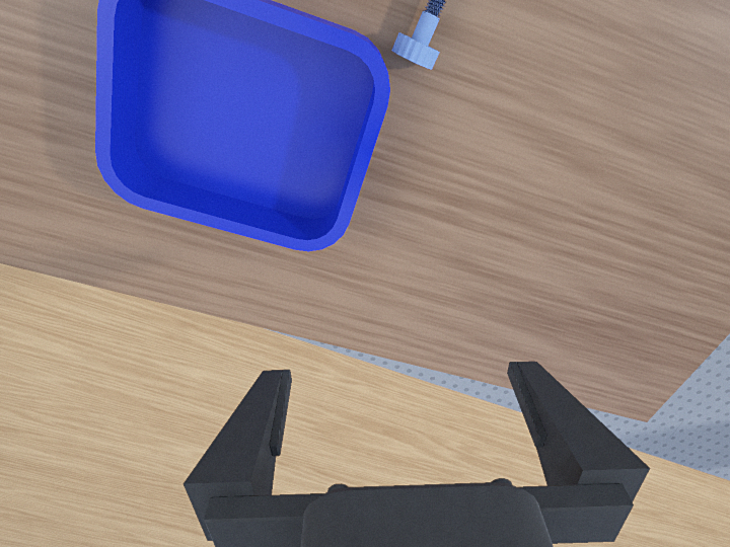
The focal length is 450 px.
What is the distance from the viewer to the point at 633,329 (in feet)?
0.940

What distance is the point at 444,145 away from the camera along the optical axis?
22.6 cm

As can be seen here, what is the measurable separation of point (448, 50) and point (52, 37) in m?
0.176

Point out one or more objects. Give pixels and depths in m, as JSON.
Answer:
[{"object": "bolt", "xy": [421, 37], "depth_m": 0.190}, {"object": "tray", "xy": [237, 114], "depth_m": 0.215}]

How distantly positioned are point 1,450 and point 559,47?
6.308ft

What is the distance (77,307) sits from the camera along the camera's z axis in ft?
3.905

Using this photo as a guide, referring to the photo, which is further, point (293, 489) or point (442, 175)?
point (293, 489)

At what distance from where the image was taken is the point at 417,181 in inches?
9.29

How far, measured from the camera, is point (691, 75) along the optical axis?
0.690 ft

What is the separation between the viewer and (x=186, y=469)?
1535 millimetres

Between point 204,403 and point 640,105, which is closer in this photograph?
point 640,105

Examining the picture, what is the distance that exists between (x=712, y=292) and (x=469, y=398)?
3.813 feet

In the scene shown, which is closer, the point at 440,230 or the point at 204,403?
the point at 440,230

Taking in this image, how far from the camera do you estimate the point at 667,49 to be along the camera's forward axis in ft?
0.671

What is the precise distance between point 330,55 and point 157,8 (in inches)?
2.93

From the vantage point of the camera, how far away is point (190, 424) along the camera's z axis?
1423 mm

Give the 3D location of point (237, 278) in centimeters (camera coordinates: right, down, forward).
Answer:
(-7.4, 0.3, 26.5)

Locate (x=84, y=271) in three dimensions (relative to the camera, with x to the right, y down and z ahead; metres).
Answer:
(-0.162, -0.001, 0.263)
